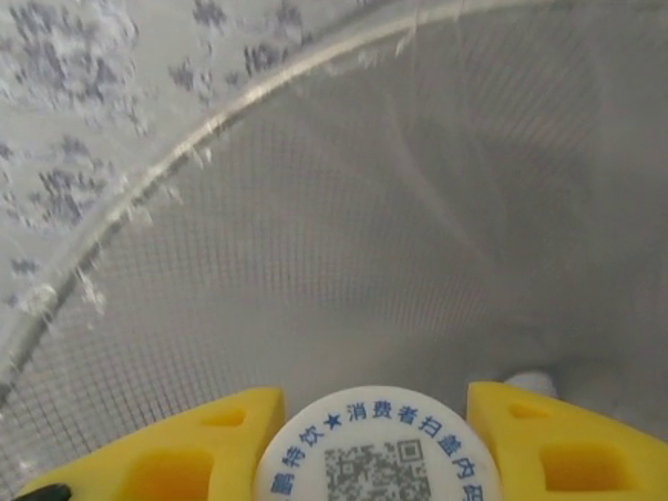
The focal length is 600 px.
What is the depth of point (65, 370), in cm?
18.4
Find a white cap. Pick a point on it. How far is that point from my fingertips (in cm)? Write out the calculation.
Where the fingertips would meet: pixel (375, 415), depth ≈ 9.3 cm
White cap: pixel (377, 471), depth ≈ 6.6 cm
Ahead = object depth − fingertip depth = 6.6 − 9.3 = -2.7 cm
Right of the fingertips ≈ 0.0 cm
Down from the fingertips ≈ -0.4 cm
Distance = √(ahead² + right² + down²) = √((-2.7)² + 0.0² + (-0.4)²) = 2.7 cm
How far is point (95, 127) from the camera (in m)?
0.264
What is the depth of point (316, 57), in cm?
18.1
